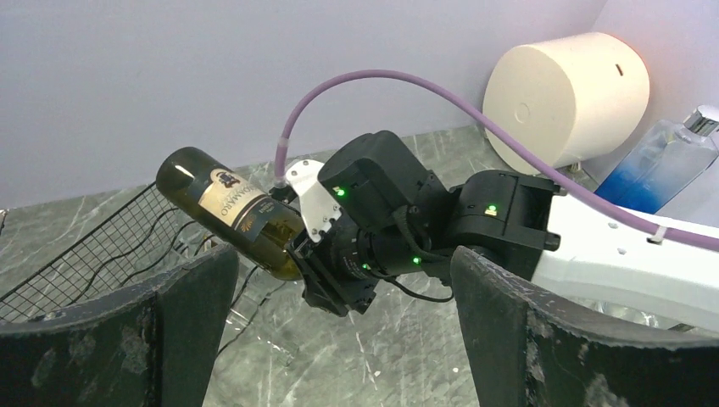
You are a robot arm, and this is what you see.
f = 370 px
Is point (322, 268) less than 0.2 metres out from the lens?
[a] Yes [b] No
b
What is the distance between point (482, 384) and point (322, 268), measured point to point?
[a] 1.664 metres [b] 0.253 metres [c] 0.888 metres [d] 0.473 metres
b
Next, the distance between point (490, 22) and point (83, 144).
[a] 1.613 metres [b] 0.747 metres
b
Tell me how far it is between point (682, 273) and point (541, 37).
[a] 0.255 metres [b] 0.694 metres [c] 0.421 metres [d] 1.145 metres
b
